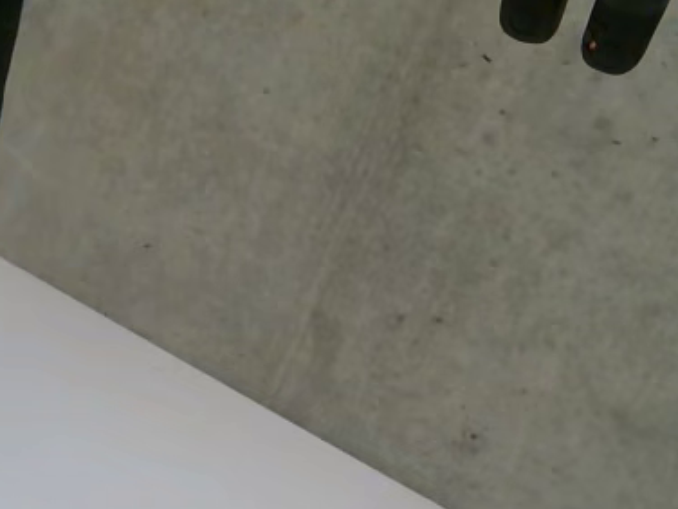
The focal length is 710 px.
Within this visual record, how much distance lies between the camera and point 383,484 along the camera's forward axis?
0.71 m

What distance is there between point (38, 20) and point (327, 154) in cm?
43.9

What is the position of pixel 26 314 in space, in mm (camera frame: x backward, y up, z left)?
(-768, -66, 343)

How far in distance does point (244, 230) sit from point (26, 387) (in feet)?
0.91

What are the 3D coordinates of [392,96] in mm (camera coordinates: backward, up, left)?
(-736, 164, -55)

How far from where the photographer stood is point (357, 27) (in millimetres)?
747

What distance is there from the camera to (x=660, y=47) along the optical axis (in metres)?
0.65

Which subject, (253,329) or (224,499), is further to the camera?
(253,329)

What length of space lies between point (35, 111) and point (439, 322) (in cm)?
57.5

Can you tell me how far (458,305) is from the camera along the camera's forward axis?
0.71m

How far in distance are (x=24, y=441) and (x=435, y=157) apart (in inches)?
18.12

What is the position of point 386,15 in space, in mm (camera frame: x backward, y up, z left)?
(-736, 250, -50)

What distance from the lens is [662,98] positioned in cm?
65.3

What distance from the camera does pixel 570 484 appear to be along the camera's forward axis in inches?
26.88

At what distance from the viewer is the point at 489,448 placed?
707 millimetres

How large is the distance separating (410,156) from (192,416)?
34.1cm

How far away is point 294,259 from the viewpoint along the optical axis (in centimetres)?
77.3

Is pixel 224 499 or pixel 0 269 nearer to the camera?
pixel 224 499

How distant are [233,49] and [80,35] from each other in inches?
8.60

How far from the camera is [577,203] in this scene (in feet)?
2.22

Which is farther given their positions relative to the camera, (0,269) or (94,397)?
(0,269)
